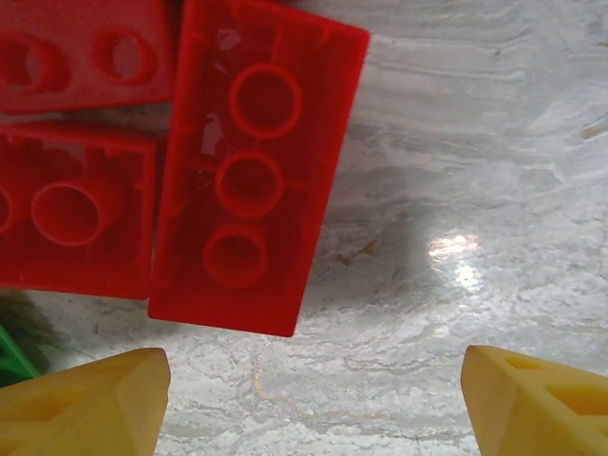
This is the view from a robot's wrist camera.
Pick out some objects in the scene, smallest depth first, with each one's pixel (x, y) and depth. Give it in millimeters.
red toy brick: [63, 54], 64 mm
red toy brick: [265, 90], 69 mm
red toy brick: [77, 200], 74 mm
green toy brick: [15, 368], 94 mm

